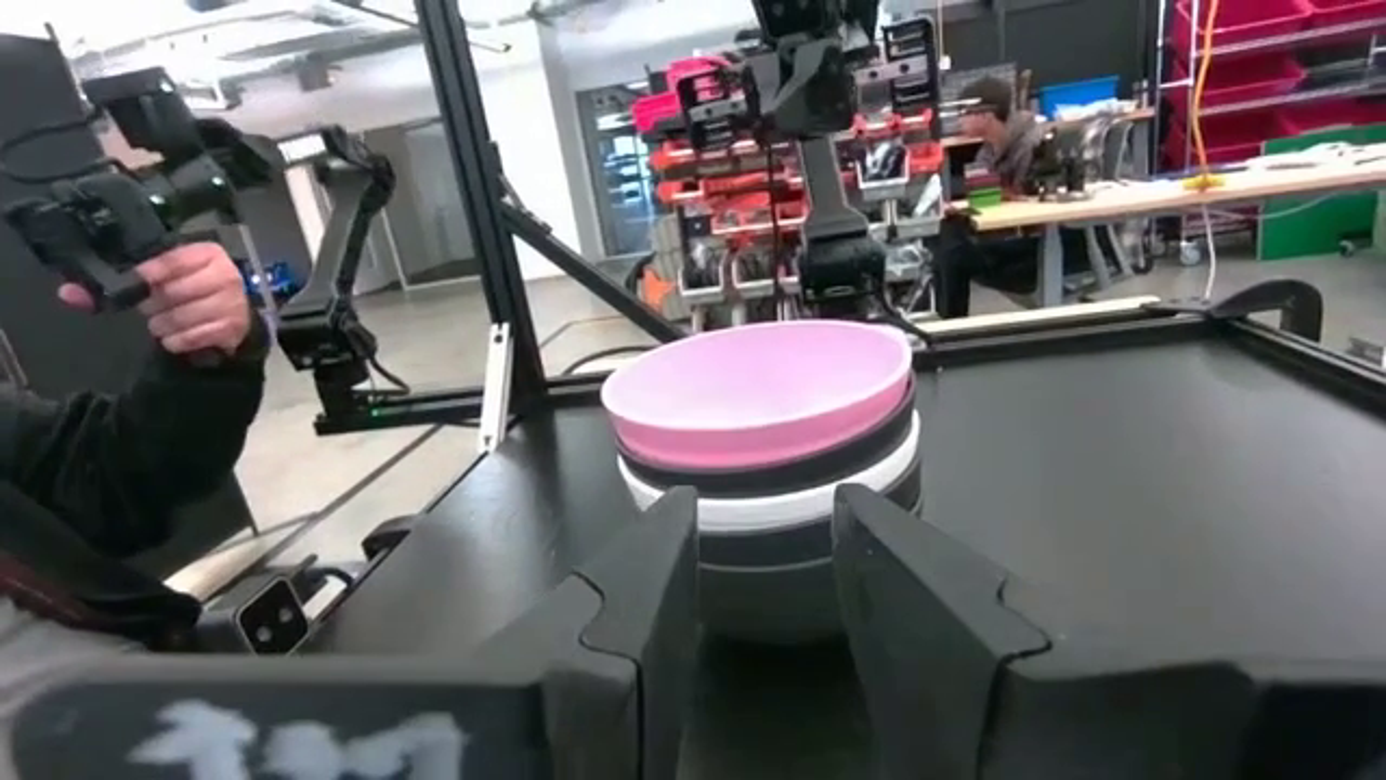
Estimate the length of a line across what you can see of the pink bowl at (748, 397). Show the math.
Physical size ≈ 13.5 cm
Edges: (611, 416), (909, 373)
Size in the image = sqrt((909 - 611)^2 + (416 - 373)^2) = 301 px
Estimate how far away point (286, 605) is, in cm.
42.4
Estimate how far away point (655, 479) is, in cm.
32.0
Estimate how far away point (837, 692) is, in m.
0.33
